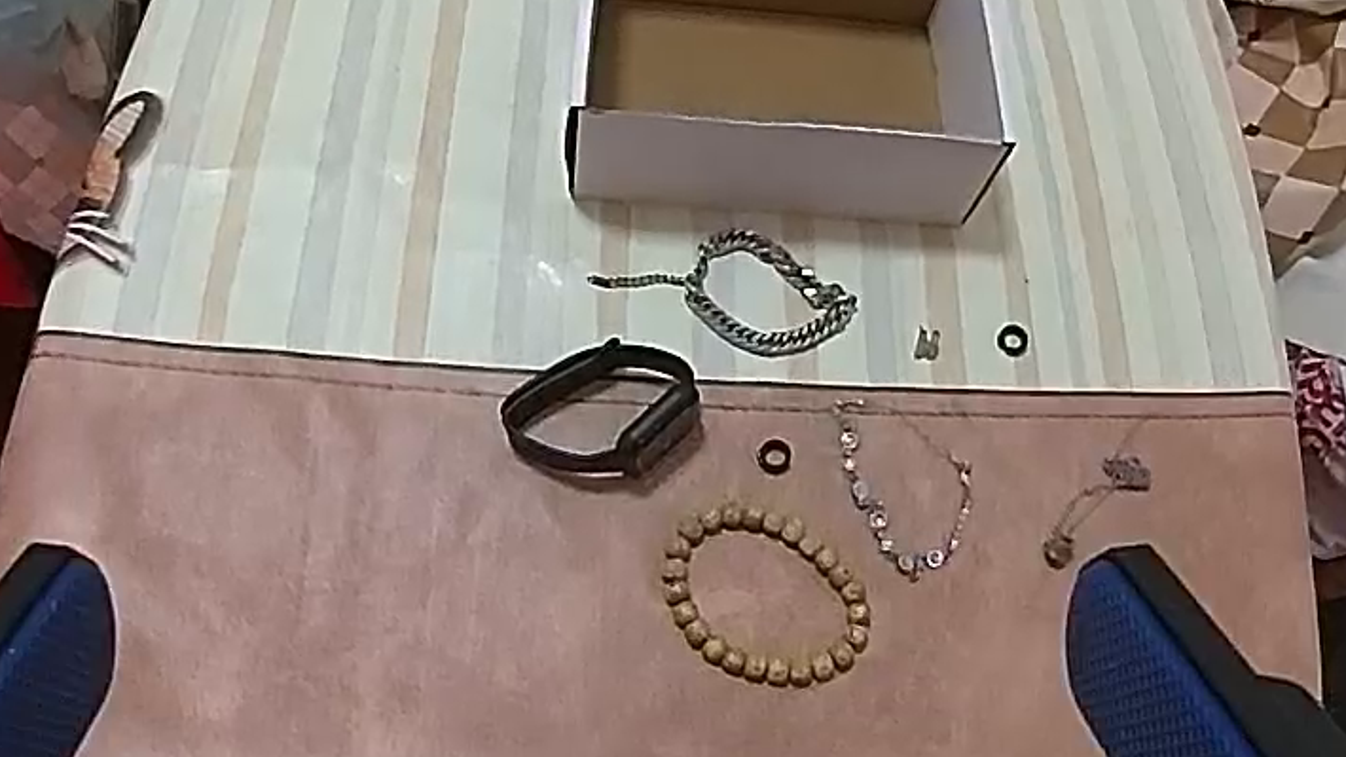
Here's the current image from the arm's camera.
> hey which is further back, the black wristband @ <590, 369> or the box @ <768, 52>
the box
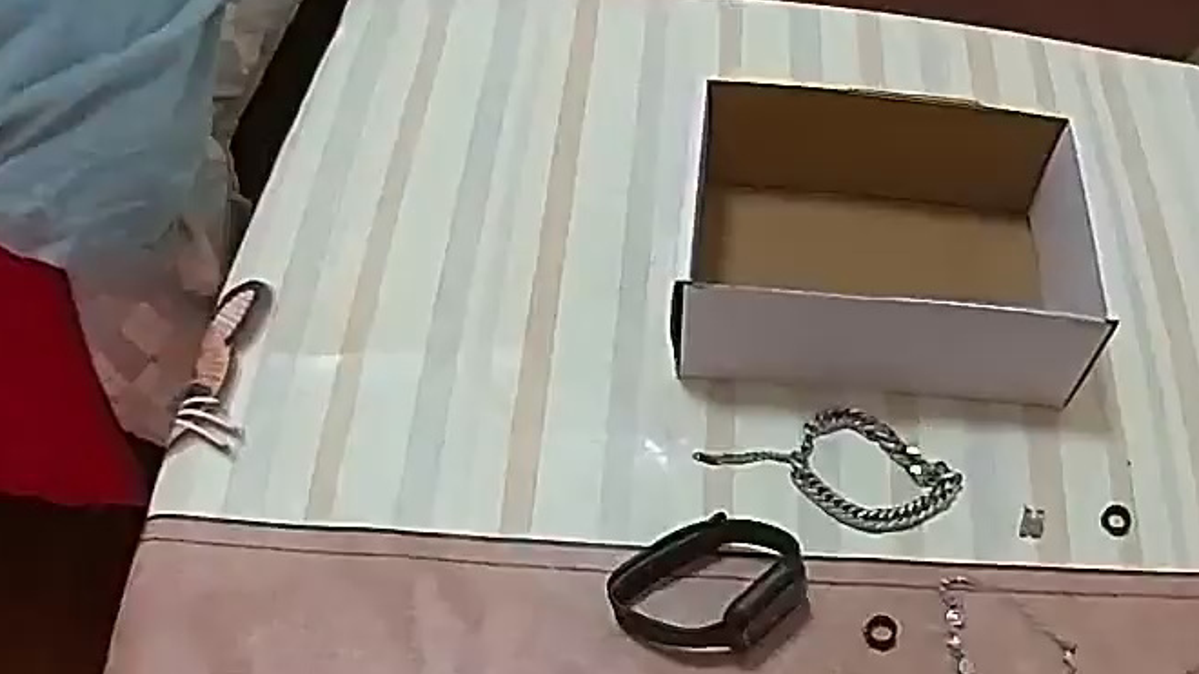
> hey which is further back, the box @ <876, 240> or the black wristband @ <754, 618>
the box
